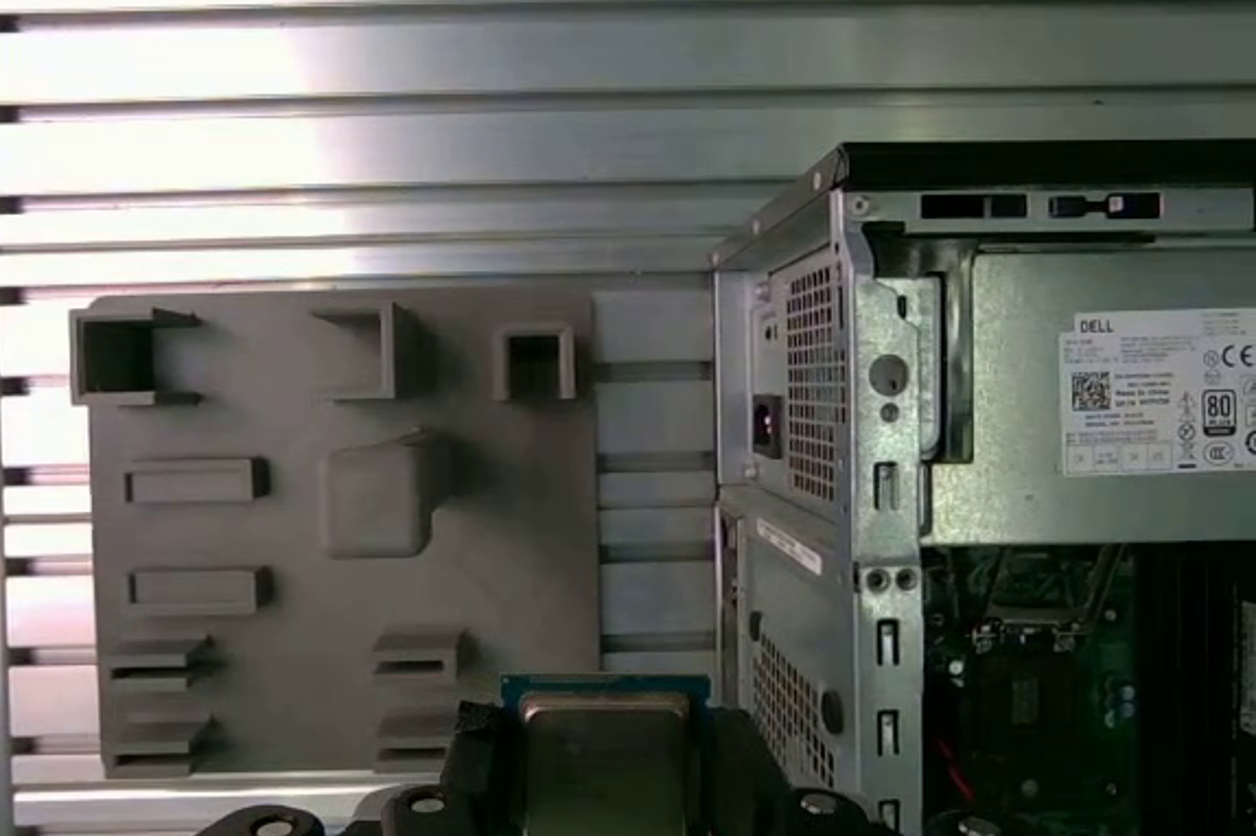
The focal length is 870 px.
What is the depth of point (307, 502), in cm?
37.5
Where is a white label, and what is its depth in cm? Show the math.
Position in the image: (1156, 384)
Edges: (1156, 311), (1160, 471)
Size in the image = √((1160 − 1156)² + (471 − 311)²) = 160 px
Real size ≈ 4.2 cm
Depth = focal length × real size ÷ size in the image = 870 × 4.2 ÷ 160 = 22.8 cm
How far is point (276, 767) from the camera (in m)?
0.376
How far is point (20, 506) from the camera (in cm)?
38.2
